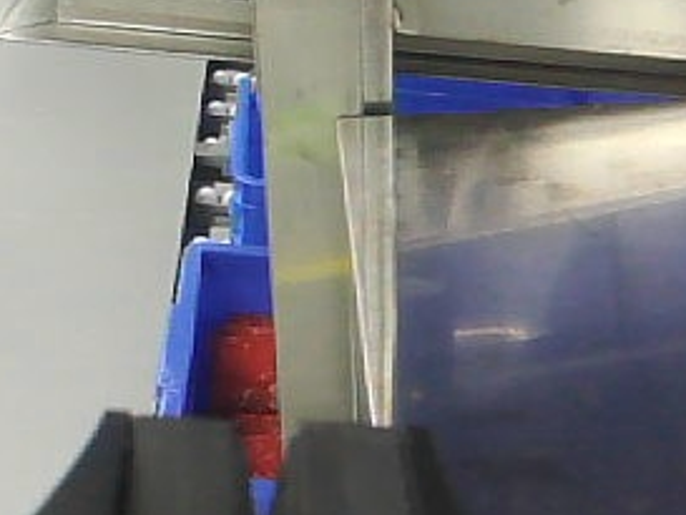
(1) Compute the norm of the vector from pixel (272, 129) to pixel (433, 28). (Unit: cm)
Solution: I'd say 9.2 cm.
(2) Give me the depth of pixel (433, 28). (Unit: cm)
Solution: 58.5 cm or so.
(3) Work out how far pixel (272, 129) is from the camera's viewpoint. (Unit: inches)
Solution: 22.1 in from the camera.
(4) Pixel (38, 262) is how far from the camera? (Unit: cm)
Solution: Maybe 233.6 cm.
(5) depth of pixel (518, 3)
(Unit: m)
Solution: It's roughly 0.581 m from the lens.
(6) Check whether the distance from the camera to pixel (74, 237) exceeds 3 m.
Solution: no
